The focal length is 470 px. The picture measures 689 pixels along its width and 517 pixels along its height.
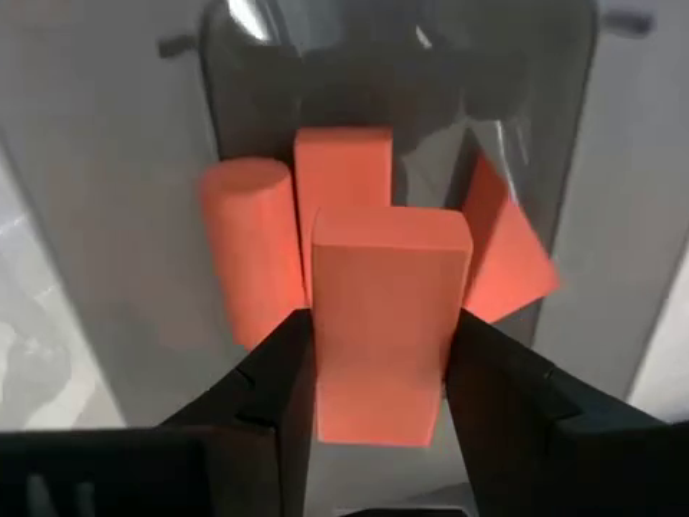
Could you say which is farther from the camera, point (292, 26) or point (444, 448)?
point (444, 448)

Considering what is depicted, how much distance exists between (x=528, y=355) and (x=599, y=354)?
155 millimetres

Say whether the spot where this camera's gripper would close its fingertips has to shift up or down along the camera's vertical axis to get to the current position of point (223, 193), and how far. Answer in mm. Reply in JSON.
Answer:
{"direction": "up", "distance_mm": 37}

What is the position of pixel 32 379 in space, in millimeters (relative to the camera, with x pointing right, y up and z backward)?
(-154, -60, -228)

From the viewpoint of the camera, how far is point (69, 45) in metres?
0.150

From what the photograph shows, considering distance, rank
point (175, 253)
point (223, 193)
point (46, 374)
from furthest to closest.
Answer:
1. point (46, 374)
2. point (175, 253)
3. point (223, 193)

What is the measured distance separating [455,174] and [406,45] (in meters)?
0.047

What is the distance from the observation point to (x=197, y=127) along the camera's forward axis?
0.532 feet

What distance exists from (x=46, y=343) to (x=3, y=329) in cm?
1.9

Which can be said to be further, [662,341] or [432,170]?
[662,341]

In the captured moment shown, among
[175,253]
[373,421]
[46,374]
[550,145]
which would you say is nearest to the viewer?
[373,421]

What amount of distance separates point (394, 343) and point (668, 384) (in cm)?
19.4

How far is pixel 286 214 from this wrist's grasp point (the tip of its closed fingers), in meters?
0.056

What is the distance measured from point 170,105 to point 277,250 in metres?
0.064

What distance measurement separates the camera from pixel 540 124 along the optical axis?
158mm

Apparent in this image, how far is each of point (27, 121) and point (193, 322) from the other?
3.89 inches

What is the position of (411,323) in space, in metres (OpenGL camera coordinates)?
(0.013, -0.013, -0.094)

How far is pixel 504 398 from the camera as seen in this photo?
74 mm

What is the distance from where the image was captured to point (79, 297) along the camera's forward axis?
20.1 centimetres

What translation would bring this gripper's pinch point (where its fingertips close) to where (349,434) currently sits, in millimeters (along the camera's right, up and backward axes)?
(-9, -25, -5)

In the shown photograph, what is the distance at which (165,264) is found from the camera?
192mm

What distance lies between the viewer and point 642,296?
0.634 feet

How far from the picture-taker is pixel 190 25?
14.6 cm

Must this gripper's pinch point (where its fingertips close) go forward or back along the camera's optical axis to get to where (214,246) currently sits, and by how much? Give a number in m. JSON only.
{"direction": "forward", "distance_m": 0.040}

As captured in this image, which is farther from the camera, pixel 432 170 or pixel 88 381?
pixel 88 381

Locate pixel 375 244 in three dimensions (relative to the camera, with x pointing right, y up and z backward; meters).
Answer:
(0.006, 0.003, -0.085)

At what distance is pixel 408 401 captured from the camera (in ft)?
0.349
